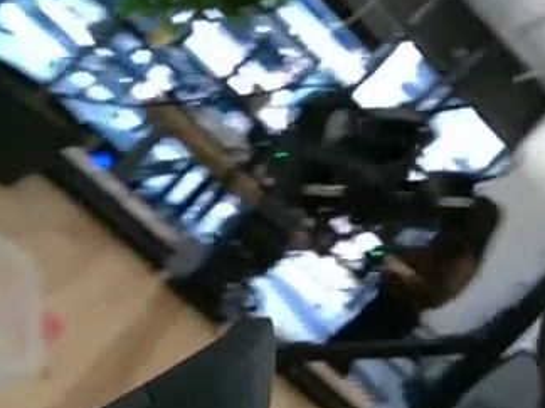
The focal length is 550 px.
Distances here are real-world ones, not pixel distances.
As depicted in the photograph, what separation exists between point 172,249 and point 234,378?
765 mm

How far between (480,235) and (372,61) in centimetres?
432.7

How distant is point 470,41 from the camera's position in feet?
15.046

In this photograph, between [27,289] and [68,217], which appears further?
[68,217]

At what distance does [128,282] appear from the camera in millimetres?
688

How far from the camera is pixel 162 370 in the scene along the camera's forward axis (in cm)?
57.2

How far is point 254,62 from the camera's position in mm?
4375

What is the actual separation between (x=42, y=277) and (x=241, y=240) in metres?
0.270

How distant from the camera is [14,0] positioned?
4563 millimetres

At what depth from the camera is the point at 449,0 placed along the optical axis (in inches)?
180.13

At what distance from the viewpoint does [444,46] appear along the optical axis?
4600mm

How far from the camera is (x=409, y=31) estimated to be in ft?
15.158

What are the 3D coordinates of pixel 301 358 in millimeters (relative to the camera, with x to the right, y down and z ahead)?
(45, 234, 813)

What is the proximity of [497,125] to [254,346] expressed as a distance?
4.983 m

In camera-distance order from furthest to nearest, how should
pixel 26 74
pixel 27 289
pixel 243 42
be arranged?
pixel 243 42 > pixel 26 74 > pixel 27 289

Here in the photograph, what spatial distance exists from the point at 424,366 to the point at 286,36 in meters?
3.930

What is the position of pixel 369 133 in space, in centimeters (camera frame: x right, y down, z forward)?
(9.7, -7.0, 53.9)

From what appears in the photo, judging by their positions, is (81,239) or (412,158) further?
(81,239)

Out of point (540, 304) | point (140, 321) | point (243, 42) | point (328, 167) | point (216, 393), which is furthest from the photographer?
point (243, 42)

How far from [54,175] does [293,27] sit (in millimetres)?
4215

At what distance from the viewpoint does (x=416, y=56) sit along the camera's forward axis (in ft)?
15.142

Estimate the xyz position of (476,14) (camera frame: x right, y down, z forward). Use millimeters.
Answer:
(1751, -1631, 4567)
